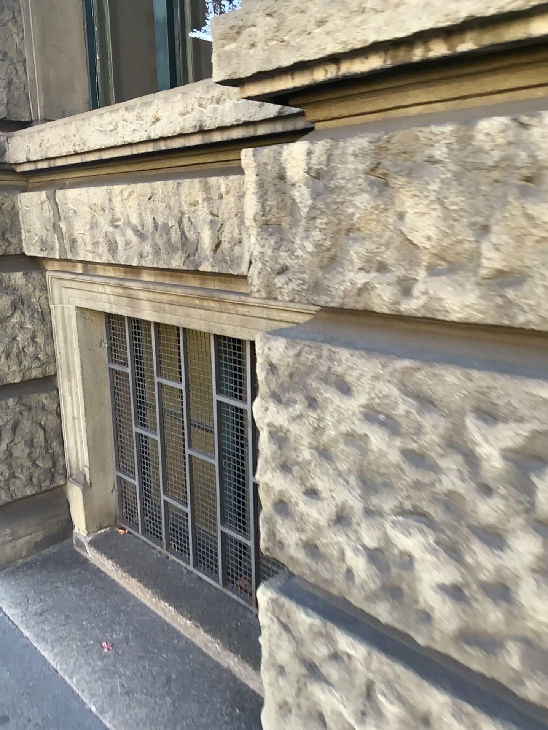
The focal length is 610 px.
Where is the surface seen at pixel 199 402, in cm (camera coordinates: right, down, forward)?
(-26, 16, 216)

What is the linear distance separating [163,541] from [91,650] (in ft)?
1.70

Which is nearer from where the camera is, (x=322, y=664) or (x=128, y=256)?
(x=322, y=664)

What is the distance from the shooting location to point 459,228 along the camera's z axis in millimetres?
769

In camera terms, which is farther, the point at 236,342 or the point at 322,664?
the point at 236,342

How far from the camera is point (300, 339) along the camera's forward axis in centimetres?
101

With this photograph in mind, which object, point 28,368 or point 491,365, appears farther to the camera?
point 28,368

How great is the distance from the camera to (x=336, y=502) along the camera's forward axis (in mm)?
1000

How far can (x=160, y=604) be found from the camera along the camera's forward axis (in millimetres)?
2227

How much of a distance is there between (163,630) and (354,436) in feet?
5.02

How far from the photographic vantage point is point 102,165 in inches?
81.0

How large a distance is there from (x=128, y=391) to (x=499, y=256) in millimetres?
1986

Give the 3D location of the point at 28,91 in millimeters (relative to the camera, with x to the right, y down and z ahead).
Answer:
(-935, -1018, 2324)

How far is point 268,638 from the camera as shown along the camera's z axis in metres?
1.23

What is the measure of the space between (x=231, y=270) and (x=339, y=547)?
2.76ft

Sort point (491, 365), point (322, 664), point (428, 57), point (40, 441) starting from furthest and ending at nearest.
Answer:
point (40, 441)
point (322, 664)
point (491, 365)
point (428, 57)

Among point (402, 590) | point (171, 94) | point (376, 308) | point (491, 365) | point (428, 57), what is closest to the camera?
point (428, 57)

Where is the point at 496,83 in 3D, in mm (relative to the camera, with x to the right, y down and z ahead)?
(285, -350, 774)

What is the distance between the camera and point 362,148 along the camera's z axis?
33.6 inches

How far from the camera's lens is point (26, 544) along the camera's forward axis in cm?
263

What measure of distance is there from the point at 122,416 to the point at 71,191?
3.09 feet

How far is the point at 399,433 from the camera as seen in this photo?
89 cm

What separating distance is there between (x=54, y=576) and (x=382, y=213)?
2220 mm
